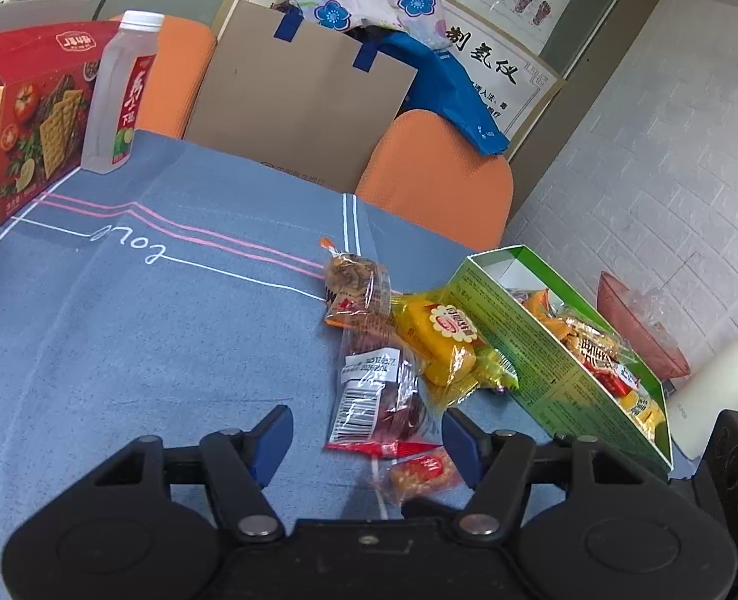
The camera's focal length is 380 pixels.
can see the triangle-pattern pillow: False
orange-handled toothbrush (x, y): Not found
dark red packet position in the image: 380,395
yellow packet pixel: 440,339
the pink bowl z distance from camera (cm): 46.4
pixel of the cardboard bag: 304,92
